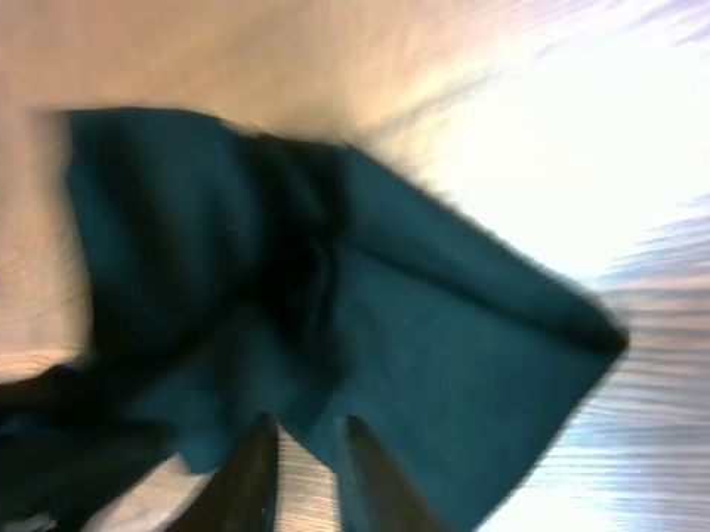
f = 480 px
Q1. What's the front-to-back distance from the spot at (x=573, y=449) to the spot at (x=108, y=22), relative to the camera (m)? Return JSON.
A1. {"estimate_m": 0.155}

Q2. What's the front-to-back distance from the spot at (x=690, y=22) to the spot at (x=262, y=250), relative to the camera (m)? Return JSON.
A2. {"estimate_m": 0.086}

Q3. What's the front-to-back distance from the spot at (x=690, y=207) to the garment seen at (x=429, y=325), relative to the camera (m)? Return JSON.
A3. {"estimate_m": 0.059}

